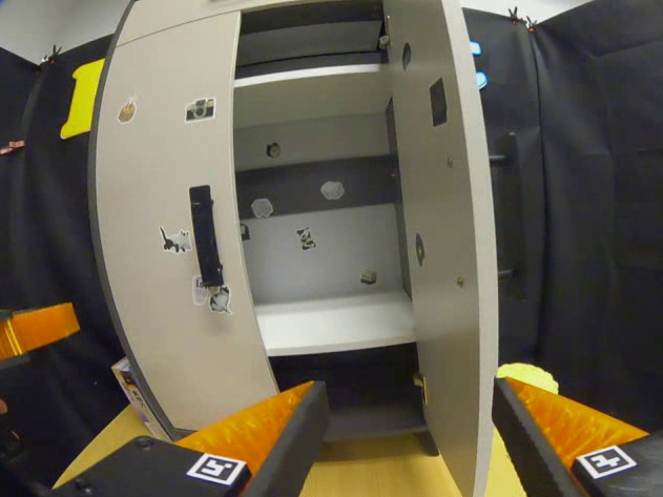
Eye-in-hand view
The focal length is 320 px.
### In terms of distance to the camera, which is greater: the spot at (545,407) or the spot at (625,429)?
spot at (545,407)

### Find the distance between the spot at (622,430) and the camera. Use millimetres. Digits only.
49

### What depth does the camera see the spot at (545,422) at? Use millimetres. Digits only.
73

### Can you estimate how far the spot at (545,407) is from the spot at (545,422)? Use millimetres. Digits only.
12

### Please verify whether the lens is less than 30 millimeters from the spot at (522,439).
No

